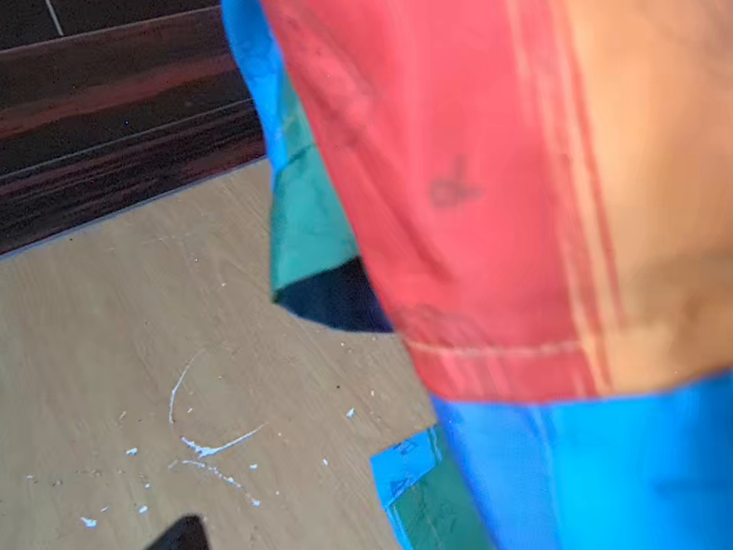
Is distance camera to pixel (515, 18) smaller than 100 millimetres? Yes.
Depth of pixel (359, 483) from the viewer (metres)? 0.389 metres.
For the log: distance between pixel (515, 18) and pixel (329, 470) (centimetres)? 37.1 centimetres.
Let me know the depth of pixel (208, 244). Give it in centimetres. 59.8 centimetres.
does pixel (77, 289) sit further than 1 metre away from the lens No.
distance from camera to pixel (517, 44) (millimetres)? 63 millimetres.
